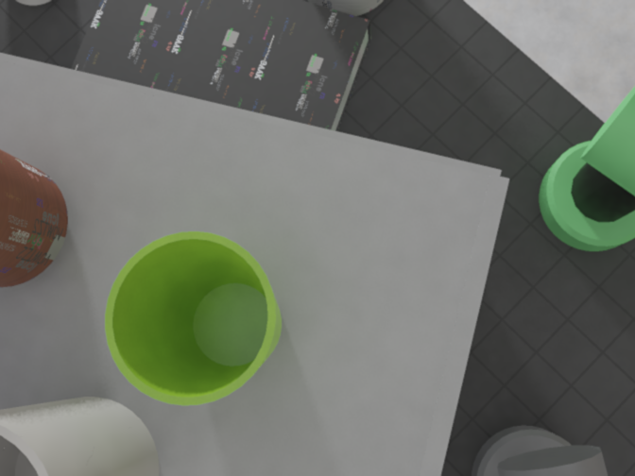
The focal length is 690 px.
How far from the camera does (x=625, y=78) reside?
1308 mm

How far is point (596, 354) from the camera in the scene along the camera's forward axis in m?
0.541

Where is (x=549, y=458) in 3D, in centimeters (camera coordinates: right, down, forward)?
(14.5, 13.8, 42.3)

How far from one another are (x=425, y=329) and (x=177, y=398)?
0.129m

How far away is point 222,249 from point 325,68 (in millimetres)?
328

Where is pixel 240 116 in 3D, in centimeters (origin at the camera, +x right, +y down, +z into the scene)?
(-4.0, -6.3, 35.8)

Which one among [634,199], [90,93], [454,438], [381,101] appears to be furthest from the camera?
[381,101]

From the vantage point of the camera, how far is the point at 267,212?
348 mm

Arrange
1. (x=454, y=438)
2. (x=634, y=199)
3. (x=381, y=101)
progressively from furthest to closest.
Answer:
(x=381, y=101) → (x=454, y=438) → (x=634, y=199)

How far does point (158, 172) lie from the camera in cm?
35.7

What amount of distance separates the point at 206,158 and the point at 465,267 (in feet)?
0.468

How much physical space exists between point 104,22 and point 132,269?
0.394 meters

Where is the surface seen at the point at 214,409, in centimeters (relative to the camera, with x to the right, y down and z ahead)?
(-5.0, 8.3, 33.5)

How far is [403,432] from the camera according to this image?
324 millimetres

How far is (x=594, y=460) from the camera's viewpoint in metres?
0.402

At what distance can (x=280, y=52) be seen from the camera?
1.876 ft

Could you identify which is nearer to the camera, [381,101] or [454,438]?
[454,438]

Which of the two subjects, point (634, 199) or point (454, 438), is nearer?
point (634, 199)

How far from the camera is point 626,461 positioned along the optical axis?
20.72 inches

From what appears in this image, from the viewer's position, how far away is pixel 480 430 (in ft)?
1.775

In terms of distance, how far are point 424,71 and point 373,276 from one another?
31.1 centimetres

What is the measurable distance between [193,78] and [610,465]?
45.7 centimetres

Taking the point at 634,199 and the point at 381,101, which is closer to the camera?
the point at 634,199
